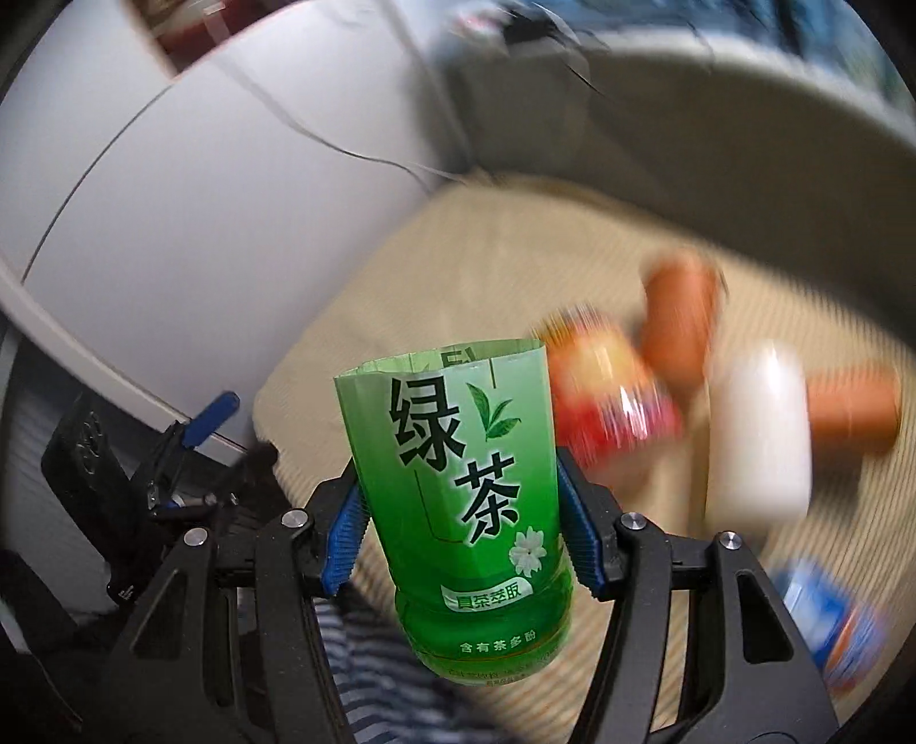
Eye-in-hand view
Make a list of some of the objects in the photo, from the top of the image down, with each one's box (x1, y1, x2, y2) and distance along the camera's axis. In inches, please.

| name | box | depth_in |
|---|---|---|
| orange cylinder | [640, 253, 723, 408] | 7.7 |
| red snack package | [535, 306, 682, 470] | 6.2 |

